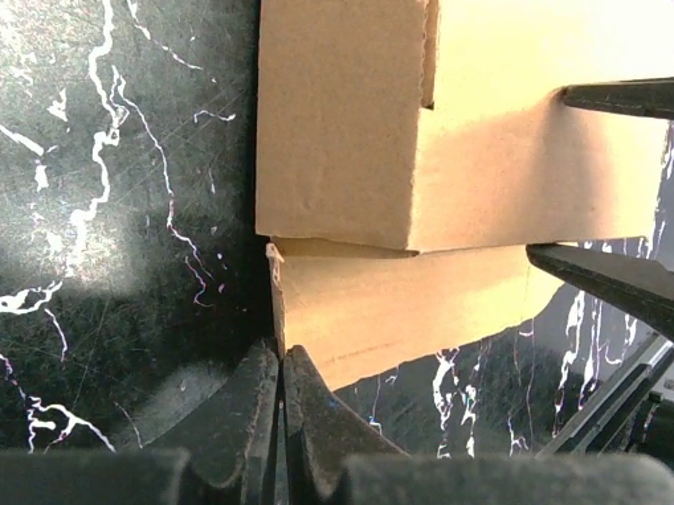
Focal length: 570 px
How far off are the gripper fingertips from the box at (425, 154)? Distance is 6.1 centimeters.
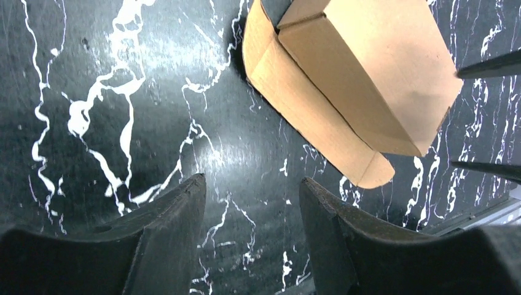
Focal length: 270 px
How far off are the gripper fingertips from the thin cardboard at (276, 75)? Distance is 10.6 centimeters.
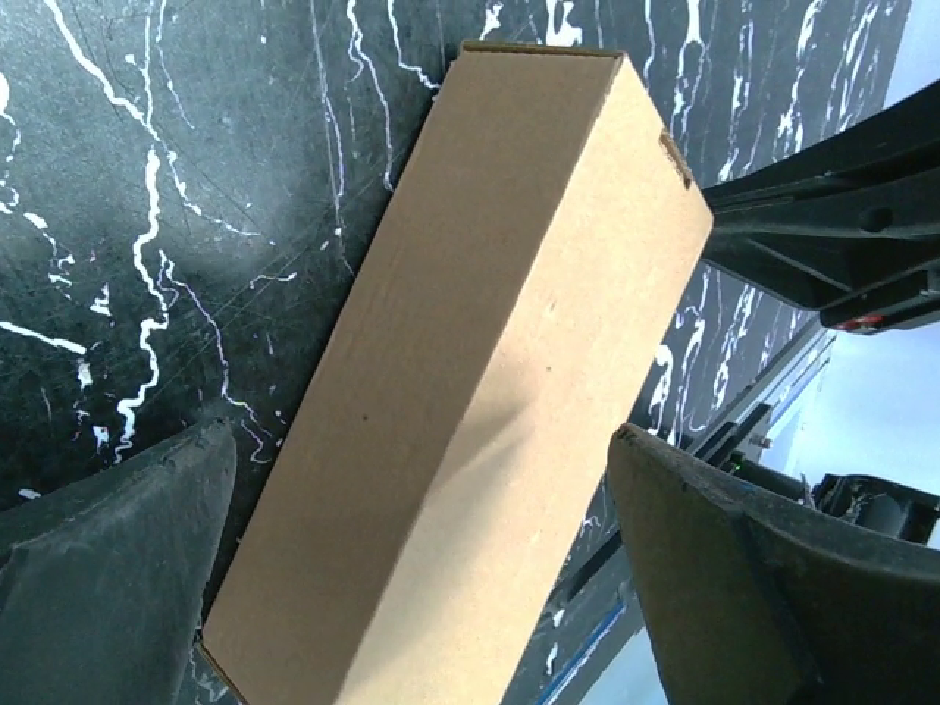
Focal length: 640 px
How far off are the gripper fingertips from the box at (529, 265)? Distance is 4.6 centimeters.
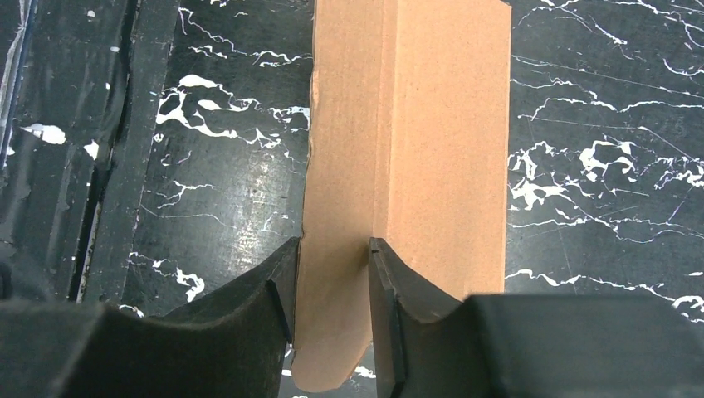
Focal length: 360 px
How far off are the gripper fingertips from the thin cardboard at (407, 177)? Distance is 5.9 centimeters.
